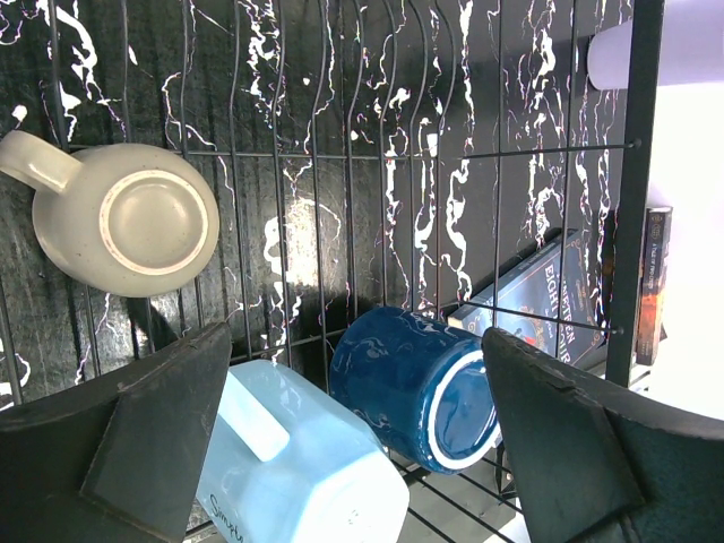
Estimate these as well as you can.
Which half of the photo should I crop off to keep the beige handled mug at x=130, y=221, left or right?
right
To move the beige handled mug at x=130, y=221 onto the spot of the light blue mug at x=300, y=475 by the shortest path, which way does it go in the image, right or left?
right
